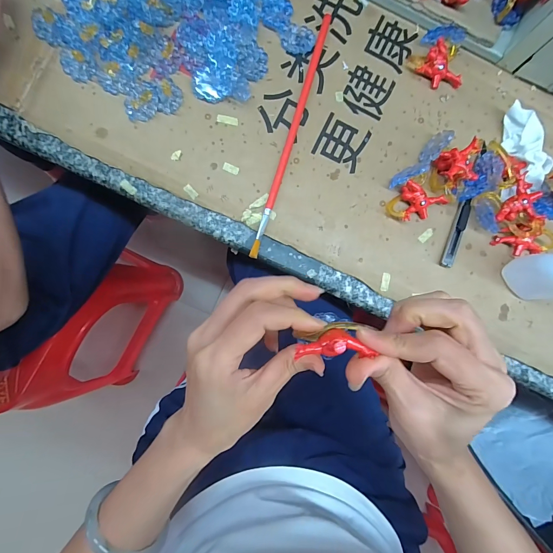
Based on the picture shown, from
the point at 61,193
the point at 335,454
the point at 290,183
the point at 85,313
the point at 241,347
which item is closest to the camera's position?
the point at 241,347

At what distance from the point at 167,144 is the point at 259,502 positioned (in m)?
0.367

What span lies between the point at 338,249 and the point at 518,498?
634 mm

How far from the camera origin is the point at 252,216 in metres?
0.320

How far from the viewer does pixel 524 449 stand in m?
0.584

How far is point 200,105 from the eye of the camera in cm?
32.1

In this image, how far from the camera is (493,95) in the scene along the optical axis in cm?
35.2

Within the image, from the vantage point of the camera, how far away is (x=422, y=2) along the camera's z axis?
33.6 cm

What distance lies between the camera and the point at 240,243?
32.3 cm

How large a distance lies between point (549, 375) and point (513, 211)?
17.9 centimetres

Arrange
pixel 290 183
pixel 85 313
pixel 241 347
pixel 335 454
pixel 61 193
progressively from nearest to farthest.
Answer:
pixel 241 347 < pixel 290 183 < pixel 335 454 < pixel 61 193 < pixel 85 313

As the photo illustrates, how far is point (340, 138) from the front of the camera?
332 mm

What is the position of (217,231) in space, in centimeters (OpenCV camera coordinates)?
(-6.0, -4.5, 32.1)

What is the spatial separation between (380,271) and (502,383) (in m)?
0.165

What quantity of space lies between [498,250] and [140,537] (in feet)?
1.360

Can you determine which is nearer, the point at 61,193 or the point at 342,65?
the point at 342,65

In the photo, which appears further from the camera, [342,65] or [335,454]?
[335,454]

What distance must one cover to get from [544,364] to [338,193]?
28.1 centimetres

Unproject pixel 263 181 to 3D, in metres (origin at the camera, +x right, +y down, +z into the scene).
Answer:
(-0.013, -0.096, 0.321)

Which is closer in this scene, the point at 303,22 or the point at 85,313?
the point at 303,22

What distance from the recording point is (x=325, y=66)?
1.108 ft

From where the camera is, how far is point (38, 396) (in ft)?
1.935

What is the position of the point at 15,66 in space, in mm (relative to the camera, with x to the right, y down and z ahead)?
(-258, -207, 311)
